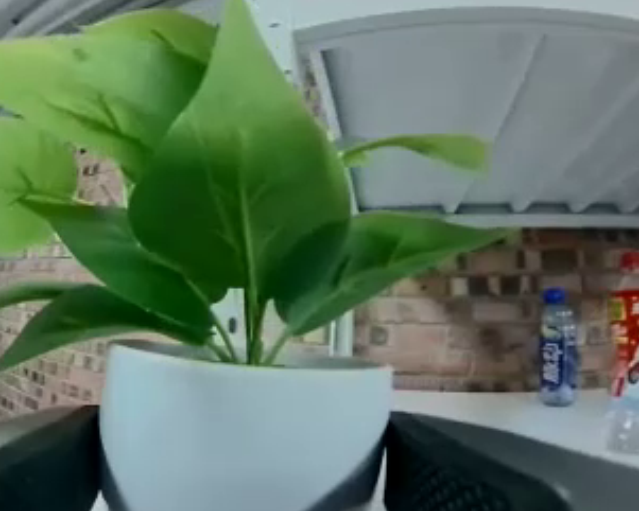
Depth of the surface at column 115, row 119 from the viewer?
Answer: around 0.063 m
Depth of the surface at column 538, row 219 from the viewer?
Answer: around 0.693 m
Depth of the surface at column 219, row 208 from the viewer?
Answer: around 0.071 m
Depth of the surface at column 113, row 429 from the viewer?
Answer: around 0.059 m
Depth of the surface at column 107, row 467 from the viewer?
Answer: around 0.059 m
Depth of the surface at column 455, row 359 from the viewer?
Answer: around 0.718 m
